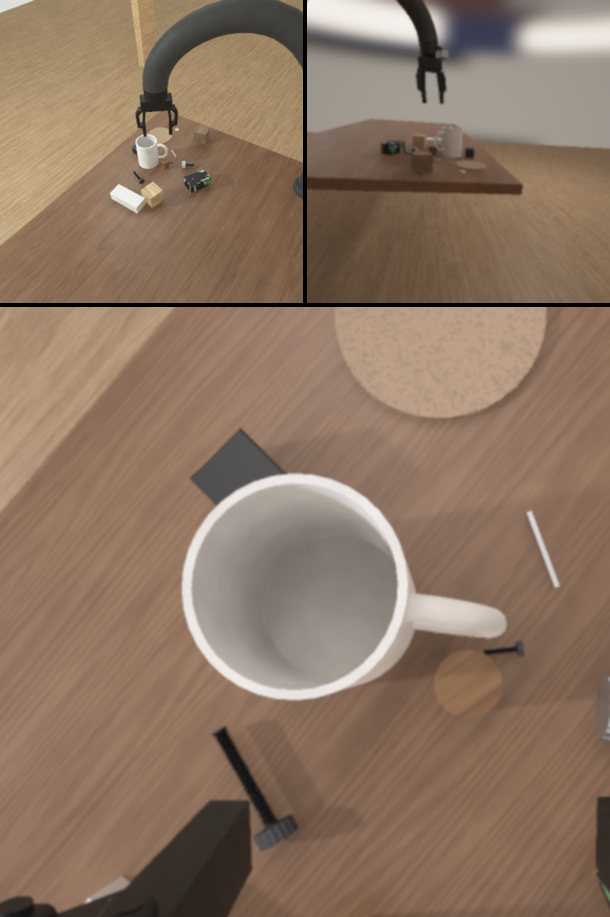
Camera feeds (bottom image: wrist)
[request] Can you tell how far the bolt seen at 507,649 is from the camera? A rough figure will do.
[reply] It's about 0.30 meters away.
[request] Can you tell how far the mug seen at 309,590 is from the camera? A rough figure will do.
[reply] It's about 0.33 meters away.
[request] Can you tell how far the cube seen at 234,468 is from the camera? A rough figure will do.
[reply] It's about 0.31 meters away.
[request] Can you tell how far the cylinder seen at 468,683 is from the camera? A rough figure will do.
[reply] It's about 0.28 meters away.
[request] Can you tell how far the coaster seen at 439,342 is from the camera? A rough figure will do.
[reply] It's about 0.32 meters away.
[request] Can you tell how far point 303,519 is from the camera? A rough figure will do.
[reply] It's about 0.28 meters away.
